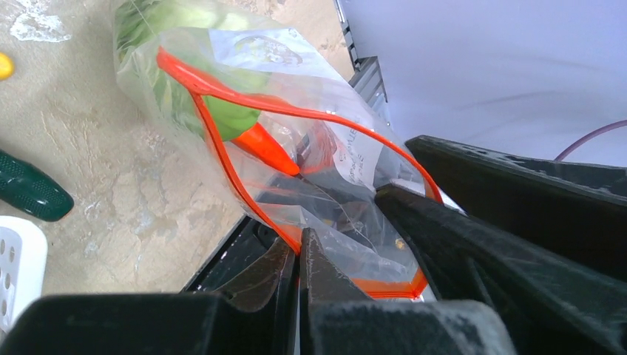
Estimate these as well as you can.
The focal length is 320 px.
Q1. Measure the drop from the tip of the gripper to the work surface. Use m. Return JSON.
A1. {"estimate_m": 0.208}

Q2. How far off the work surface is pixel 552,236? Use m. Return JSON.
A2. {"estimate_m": 0.301}

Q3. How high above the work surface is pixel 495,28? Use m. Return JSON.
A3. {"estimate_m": 0.204}

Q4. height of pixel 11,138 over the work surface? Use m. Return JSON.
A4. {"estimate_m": 0.000}

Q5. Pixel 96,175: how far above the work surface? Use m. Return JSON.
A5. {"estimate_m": 0.000}

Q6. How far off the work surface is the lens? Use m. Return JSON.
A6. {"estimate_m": 0.296}

